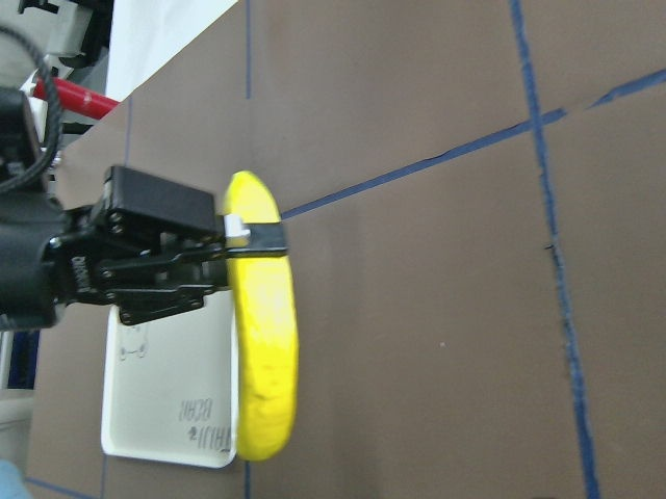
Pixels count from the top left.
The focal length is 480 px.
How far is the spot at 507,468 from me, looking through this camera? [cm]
39.4 centimetres
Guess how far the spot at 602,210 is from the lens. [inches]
14.8 inches
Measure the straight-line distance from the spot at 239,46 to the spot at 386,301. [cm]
50.8 centimetres
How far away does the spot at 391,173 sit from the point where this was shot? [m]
0.522 metres
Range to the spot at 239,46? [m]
0.769 metres
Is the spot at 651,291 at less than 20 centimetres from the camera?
no
